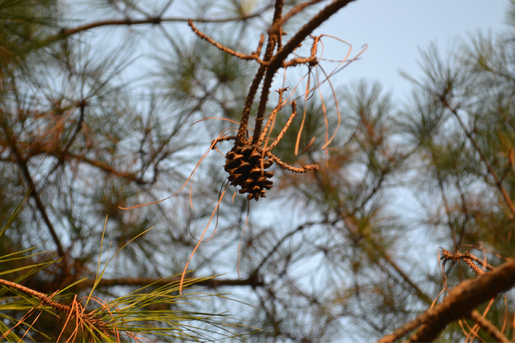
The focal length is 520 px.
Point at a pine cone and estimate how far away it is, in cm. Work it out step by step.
Pixel: (249, 170)
Edges: (234, 146), (264, 197)
Size in pixels = √((264 − 234)² + (197 − 146)²) = 59 px
True size ≈ 5.3 cm
Distance = focal length × true size / size in pixels = 520 × 5.3 / 59 = 46.7 cm
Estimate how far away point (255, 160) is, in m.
0.467
